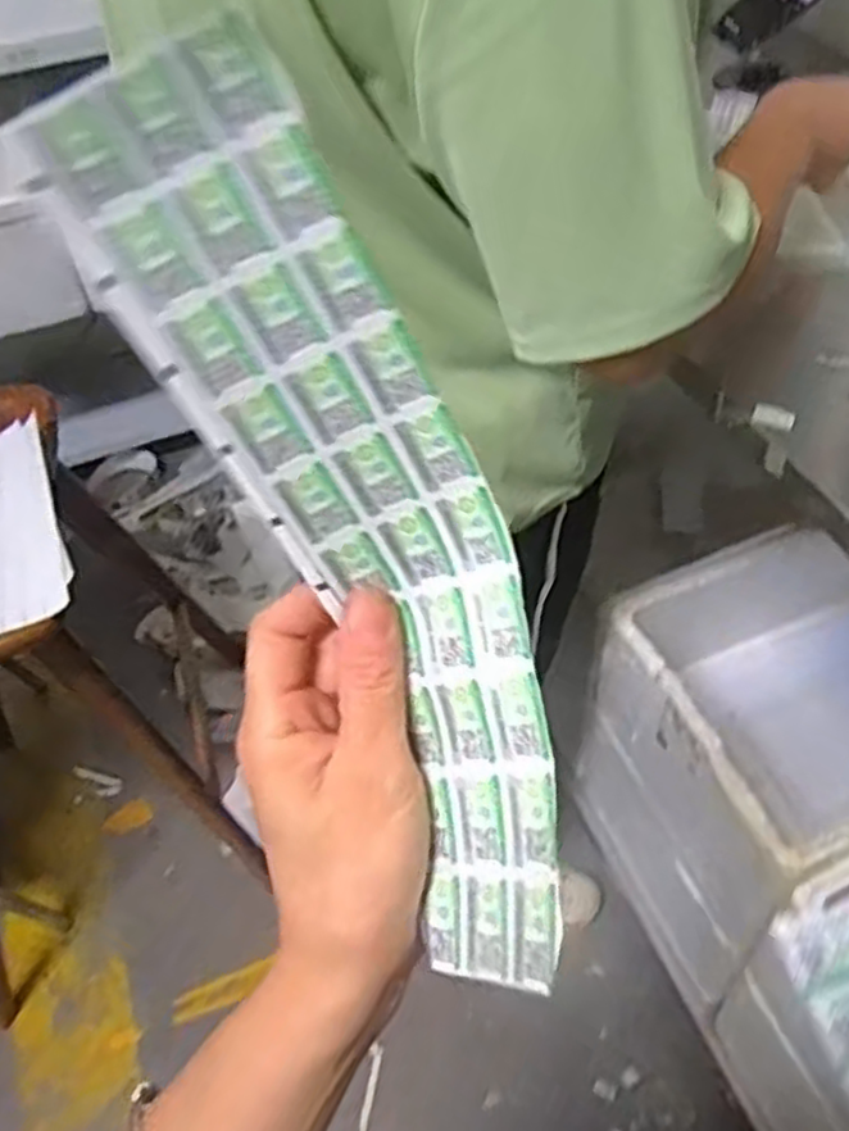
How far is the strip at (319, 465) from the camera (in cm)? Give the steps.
Endpoints: (102, 68), (555, 980)
Physical size: about 28.5 cm
Size in the image = sqrt((555 - 102)^2 + (980 - 68)^2) = 1018 px
Focal length: about 890 px
Distance = focal length * physical size / size in the image = 890 * 28.5 / 1018 = 24.9 cm
